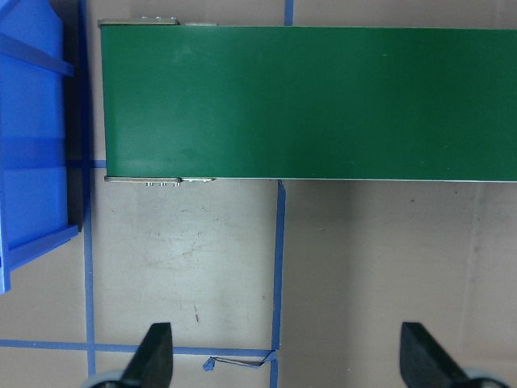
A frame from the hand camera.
The gripper must shift which way to line up with the blue plastic bin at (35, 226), left or right?
(a) left
(b) right
(a) left
I need the approach-axis distance from the fingertips to the blue plastic bin.
(a) 0.228 m
(b) 0.904 m
(c) 0.454 m
(d) 1.799 m
(a) 0.228 m
